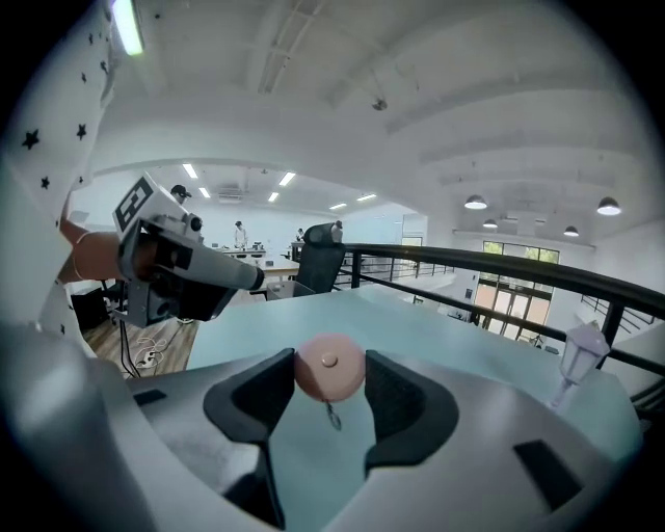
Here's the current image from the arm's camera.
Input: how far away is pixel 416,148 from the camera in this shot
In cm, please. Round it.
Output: 284 centimetres
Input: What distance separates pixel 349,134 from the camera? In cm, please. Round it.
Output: 226 centimetres
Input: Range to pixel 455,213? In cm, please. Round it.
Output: 495 centimetres
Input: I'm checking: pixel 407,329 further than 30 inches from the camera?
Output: nope
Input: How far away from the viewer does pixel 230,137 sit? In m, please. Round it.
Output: 1.47 metres
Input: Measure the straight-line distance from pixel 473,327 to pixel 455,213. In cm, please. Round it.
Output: 664 centimetres
